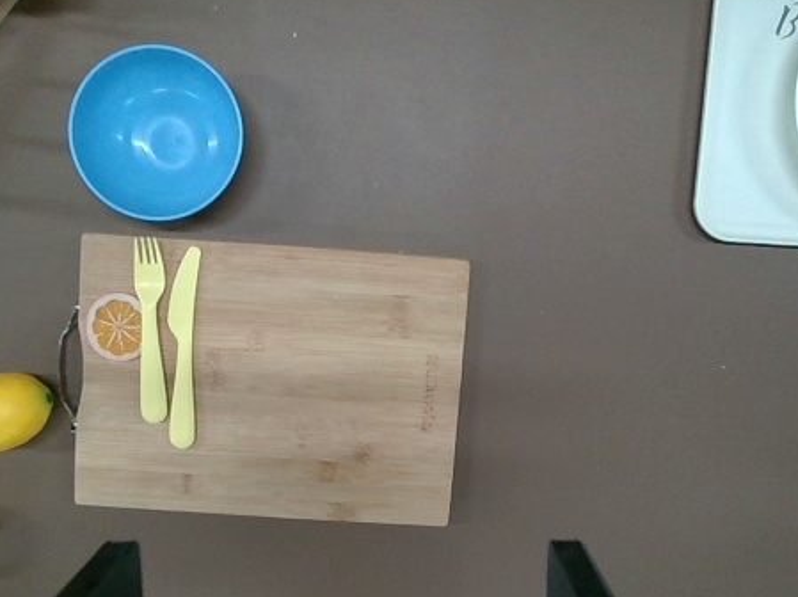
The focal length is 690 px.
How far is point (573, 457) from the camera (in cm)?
61.8
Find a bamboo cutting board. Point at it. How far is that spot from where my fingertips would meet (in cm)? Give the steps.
Where the fingertips would meet: pixel (346, 555), depth: about 16.4 cm
Bamboo cutting board: pixel (331, 395), depth: about 59.4 cm
Ahead = object depth - fingertip depth = 59.4 - 16.4 = 43.0 cm
Right of the fingertips: about -4.0 cm
Down from the fingertips: about 2.4 cm
Total distance = sqrt(ahead^2 + right^2 + down^2) = sqrt(43.0^2 + (-4.0)^2 + 2.4^2) = 43.3 cm
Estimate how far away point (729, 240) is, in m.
0.602
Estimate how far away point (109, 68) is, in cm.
52.7
